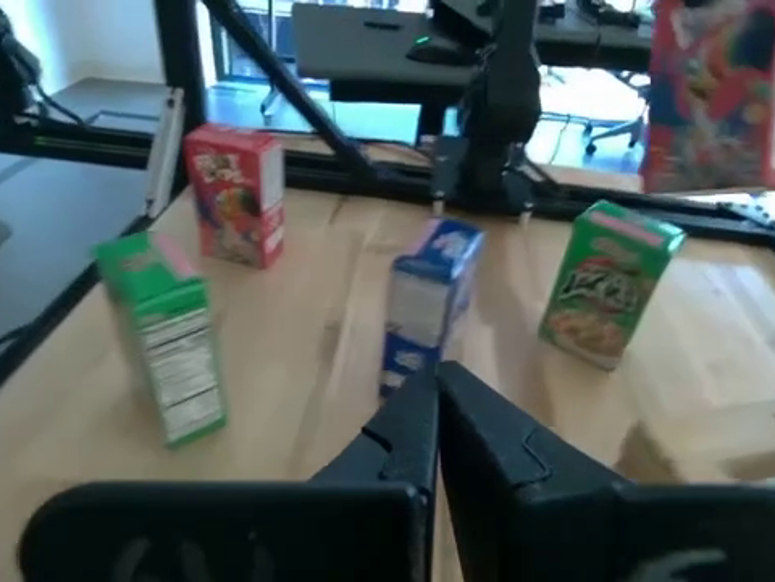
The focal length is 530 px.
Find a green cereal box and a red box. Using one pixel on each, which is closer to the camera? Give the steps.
Green cereal box: at (622, 249), depth ~ 39.0 cm
Red box: at (234, 156), depth ~ 45.2 cm
Comparison: 39.0 < 45.2
Closer: green cereal box
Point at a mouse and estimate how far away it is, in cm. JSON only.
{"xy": [438, 50], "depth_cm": 95.0}
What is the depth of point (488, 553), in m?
0.069
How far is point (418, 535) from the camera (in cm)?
3.8
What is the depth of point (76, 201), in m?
2.140
